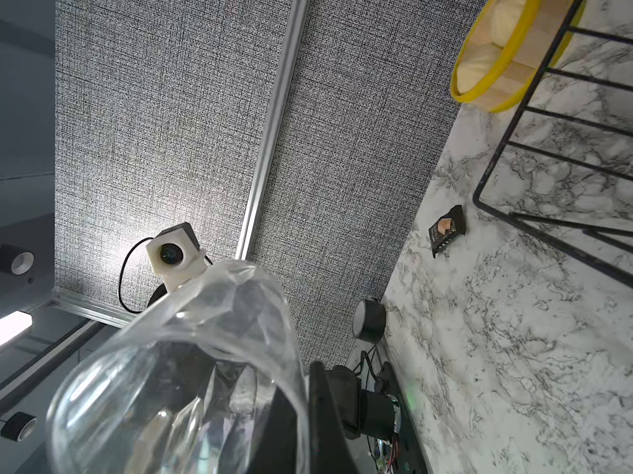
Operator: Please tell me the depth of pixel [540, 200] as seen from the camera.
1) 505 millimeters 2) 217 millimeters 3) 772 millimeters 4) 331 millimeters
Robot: 4
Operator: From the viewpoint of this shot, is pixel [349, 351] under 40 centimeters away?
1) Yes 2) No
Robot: 2
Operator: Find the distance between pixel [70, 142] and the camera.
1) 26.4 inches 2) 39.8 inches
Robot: 1
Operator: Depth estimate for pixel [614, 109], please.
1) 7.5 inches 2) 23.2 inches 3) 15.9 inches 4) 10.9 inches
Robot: 4
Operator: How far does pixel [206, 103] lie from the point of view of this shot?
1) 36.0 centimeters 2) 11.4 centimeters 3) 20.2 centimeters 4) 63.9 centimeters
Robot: 4
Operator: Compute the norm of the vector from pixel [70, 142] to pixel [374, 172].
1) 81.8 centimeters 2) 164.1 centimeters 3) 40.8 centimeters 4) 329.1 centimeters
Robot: 1
